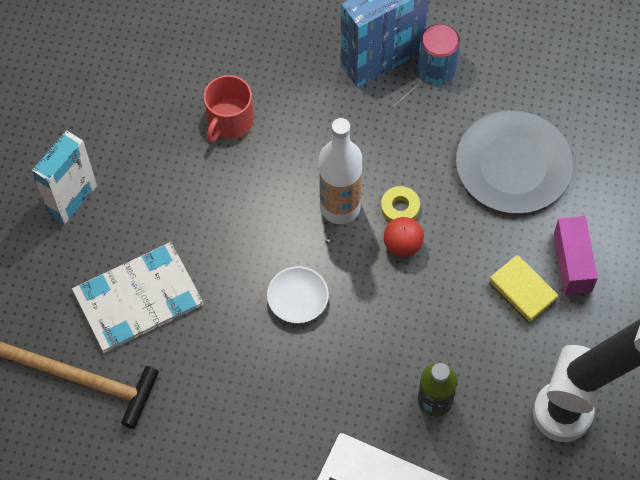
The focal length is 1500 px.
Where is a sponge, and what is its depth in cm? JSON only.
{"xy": [523, 289], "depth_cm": 269.7}
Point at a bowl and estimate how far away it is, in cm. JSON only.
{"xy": [297, 294], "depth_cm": 272.0}
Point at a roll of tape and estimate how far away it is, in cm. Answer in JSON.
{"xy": [402, 196], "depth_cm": 278.9}
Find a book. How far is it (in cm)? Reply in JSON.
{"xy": [137, 297], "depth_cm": 270.9}
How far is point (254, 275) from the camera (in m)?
2.741
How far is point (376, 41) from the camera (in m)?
2.801
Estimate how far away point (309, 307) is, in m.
2.708
